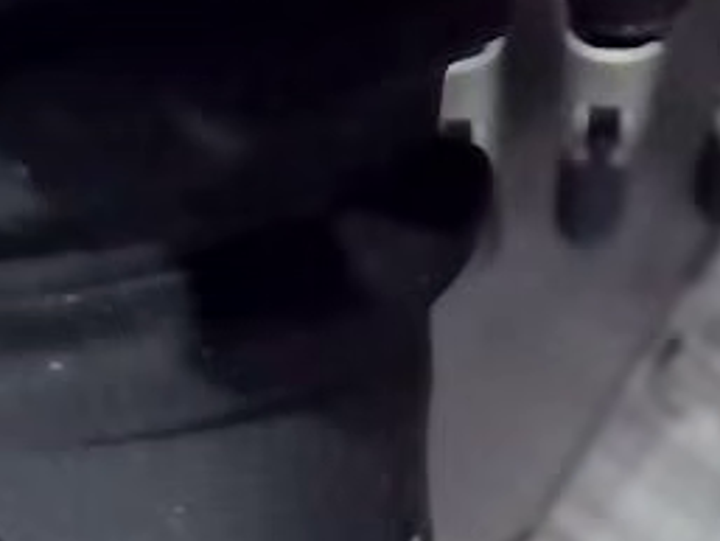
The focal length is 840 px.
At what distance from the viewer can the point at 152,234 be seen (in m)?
0.06

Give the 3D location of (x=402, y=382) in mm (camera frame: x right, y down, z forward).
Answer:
(3, 9, 68)

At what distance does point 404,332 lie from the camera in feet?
0.22

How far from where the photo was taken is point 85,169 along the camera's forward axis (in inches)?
2.00

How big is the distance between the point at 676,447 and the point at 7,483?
679 mm

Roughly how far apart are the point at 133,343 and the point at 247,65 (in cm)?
1.8

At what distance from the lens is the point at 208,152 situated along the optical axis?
54 mm

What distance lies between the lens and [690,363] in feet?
2.08

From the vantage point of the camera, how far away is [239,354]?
0.190 feet

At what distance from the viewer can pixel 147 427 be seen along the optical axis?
60mm

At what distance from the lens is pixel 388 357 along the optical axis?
6.6 cm

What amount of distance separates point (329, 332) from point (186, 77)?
19 mm

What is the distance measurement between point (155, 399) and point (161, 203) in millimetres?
13

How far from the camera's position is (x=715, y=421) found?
63.4 centimetres

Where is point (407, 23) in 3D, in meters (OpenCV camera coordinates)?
(0.004, -0.018, 0.062)

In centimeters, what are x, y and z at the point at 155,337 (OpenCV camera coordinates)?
(-1.2, 0.4, 5.6)
